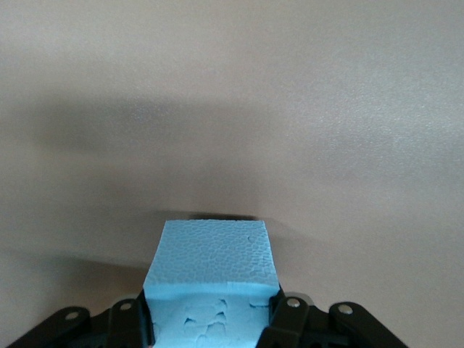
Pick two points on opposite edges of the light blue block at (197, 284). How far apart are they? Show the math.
Actual span ≈ 5.9 cm
Edge pixels: (143, 284), (278, 284)
Apparent span = 278 - 143 = 135 px
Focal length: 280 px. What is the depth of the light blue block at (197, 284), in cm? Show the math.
Depth = focal length * actual span / apparent span = 280 * 5.9 / 135 = 12.2 cm
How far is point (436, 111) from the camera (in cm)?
15.9
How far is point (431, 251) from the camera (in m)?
0.175
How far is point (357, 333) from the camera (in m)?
0.093
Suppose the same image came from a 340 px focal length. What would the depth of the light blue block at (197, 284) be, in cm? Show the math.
Depth = focal length * actual span / apparent span = 340 * 5.9 / 135 = 14.9 cm
